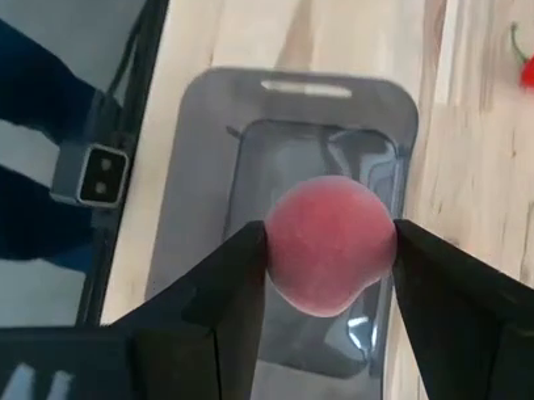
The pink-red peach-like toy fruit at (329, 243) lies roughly 1.1 centimetres from the fingertips.
